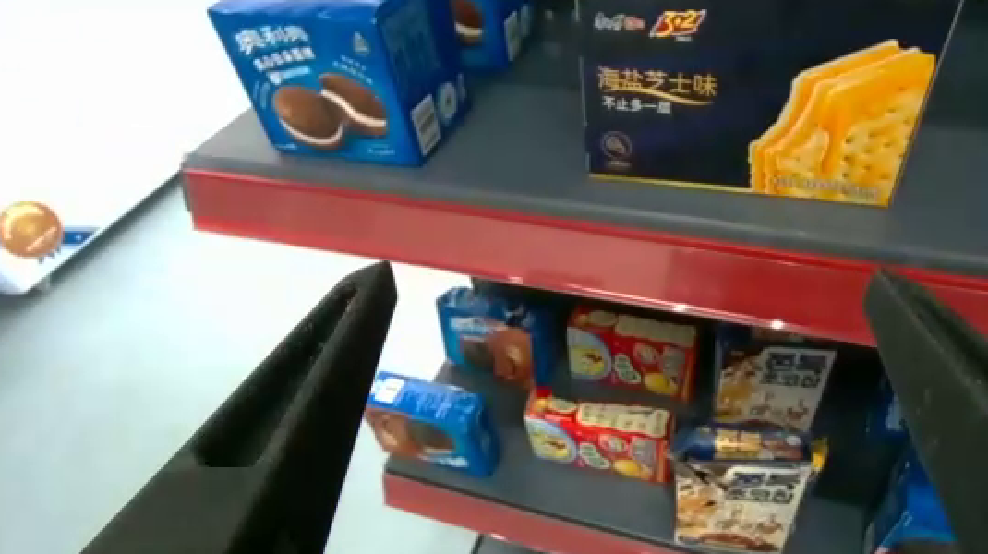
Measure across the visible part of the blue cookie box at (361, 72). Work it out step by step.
Physical size ≈ 12.5 cm
Opposite edges: (237, 72), (460, 72)
Apparent size = 460 − 237 = 223 px
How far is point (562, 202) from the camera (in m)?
0.305
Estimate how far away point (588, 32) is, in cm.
28.3
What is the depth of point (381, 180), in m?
0.339
